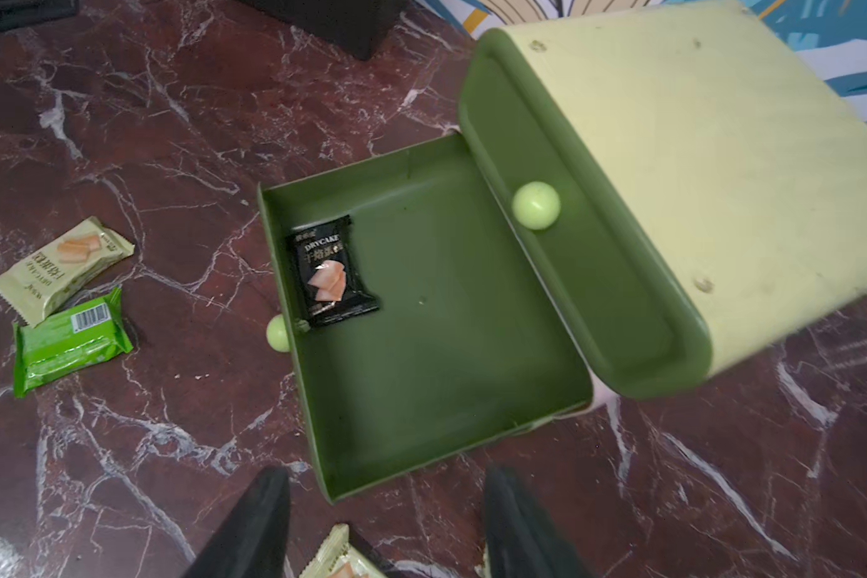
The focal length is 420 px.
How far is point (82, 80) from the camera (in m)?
0.443
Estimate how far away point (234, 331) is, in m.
0.355
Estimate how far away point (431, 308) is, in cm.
31.8
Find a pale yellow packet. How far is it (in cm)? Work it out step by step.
Location: (55, 271)
Endpoints: (47, 244), (79, 288)
Apparent size = sqrt((79 - 47)^2 + (288 - 244)^2) = 54 px
True size ≈ 4.5 cm
Distance from the camera = focal length * true size / apparent size = 420 * 4.5 / 54 = 35.0 cm
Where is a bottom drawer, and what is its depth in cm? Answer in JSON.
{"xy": [439, 373], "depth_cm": 29.9}
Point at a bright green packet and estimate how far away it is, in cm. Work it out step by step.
Location: (80, 336)
Endpoints: (57, 313), (77, 369)
Apparent size = sqrt((77 - 57)^2 + (369 - 313)^2) = 59 px
True size ≈ 4.4 cm
Distance from the camera = focal length * true size / apparent size = 420 * 4.4 / 59 = 31.3 cm
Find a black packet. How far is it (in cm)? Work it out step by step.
Location: (318, 243)
Endpoints: (316, 225), (345, 318)
Apparent size = sqrt((345 - 316)^2 + (318 - 225)^2) = 97 px
True size ≈ 7.2 cm
Distance from the camera = focal length * true size / apparent size = 420 * 7.2 / 97 = 31.2 cm
